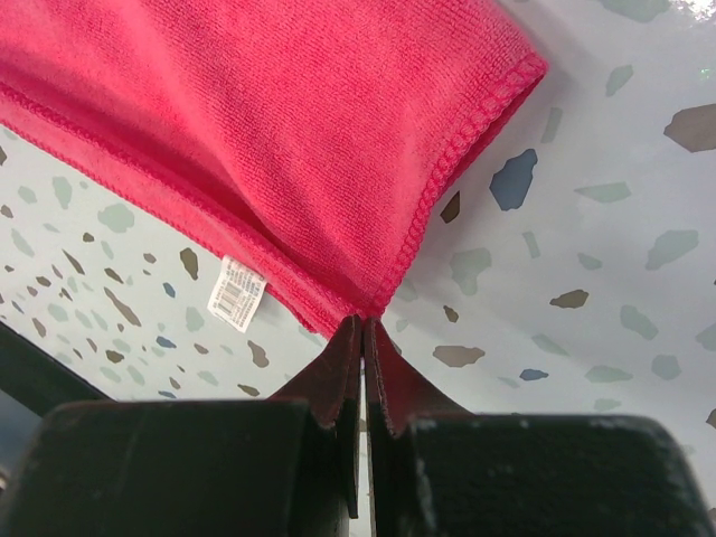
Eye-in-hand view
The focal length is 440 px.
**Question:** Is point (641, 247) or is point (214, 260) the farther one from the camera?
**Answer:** point (214, 260)

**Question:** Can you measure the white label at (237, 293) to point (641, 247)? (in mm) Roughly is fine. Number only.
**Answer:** 168

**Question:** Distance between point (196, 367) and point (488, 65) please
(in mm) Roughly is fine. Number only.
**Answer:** 242

